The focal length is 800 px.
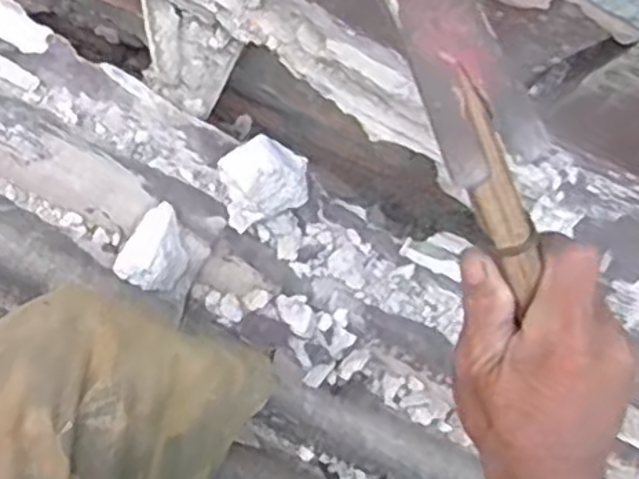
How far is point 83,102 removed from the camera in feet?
1.879

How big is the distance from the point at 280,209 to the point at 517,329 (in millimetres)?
251

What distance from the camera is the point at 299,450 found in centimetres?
63.8

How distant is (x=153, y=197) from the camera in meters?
0.580

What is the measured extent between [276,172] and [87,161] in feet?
0.446

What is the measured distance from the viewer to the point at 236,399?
0.503 metres

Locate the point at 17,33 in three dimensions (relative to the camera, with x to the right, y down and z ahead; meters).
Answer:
(-0.219, -0.150, 0.552)

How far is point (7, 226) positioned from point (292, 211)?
0.216m

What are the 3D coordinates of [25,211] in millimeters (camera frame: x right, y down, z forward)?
(-215, -21, 557)

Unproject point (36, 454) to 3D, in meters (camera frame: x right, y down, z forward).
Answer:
(-0.147, 0.113, 0.396)

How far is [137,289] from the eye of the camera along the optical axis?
579 mm

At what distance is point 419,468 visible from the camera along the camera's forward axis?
66.0cm

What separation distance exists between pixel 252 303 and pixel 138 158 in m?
0.141

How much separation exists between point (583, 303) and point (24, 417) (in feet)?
0.898

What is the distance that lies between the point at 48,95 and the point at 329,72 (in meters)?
0.227

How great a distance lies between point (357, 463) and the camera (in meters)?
0.650

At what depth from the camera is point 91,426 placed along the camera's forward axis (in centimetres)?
41.1

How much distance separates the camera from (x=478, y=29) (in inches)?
9.83
